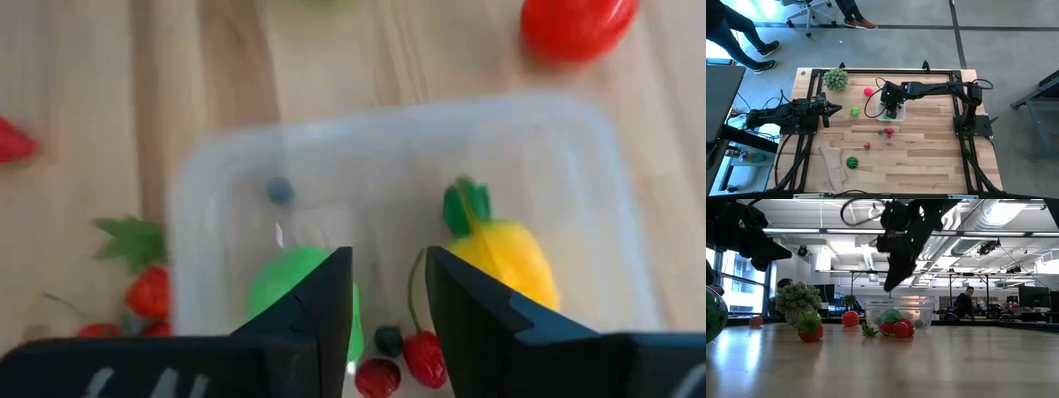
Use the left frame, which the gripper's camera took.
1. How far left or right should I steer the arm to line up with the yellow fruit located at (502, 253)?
right: 1.9 inches
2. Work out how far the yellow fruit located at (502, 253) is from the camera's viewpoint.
5.7 inches
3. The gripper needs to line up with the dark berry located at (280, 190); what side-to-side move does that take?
left: 2.1 inches
